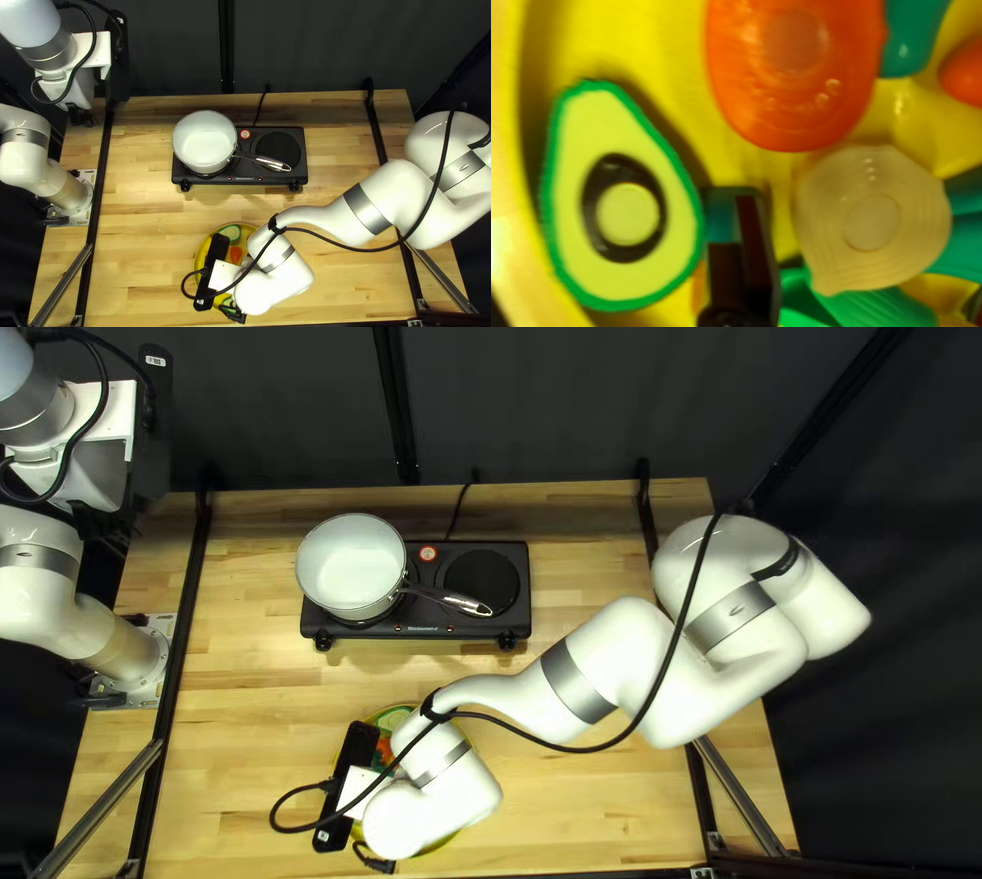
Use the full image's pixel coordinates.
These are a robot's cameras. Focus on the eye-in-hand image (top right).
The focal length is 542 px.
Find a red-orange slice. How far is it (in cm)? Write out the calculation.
Pixel: (792, 50)
Edges: (707, 54), (879, 54)
Span in pixels = 879 - 707 = 172 px
Actual span ~ 4.5 cm
Depth = focal length * actual span / span in pixels = 542 * 4.5 / 172 = 14.2 cm
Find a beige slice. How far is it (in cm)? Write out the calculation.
Pixel: (875, 215)
Edges: (797, 237), (943, 193)
Span in pixels = sqrt((943 - 797)**2 + (237 - 193)**2) = 152 px
Actual span ~ 4.8 cm
Depth = focal length * actual span / span in pixels = 542 * 4.8 / 152 = 17.1 cm
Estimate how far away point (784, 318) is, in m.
0.191
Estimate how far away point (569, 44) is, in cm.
15.4
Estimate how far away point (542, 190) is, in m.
0.150
